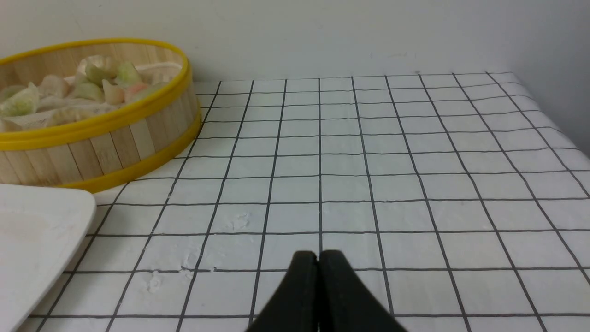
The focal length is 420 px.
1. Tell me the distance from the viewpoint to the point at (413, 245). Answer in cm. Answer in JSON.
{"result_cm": 32.2}
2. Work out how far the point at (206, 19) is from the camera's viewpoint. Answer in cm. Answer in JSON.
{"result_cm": 55.6}
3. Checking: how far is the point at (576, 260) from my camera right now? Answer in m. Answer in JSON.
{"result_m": 0.301}
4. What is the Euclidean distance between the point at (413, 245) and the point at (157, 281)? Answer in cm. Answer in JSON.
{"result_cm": 19.4}
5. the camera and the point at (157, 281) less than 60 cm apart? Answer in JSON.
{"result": true}
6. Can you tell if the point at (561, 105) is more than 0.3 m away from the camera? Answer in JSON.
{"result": true}
